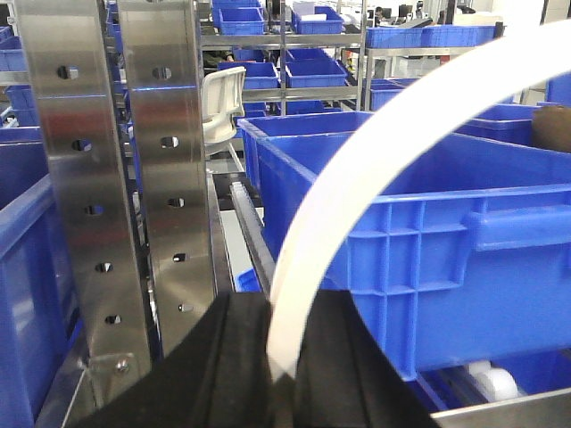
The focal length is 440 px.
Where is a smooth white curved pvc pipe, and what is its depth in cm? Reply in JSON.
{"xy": [383, 152], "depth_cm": 8.9}
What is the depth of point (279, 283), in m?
0.096
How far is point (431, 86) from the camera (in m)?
0.088
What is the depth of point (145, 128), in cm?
30.9
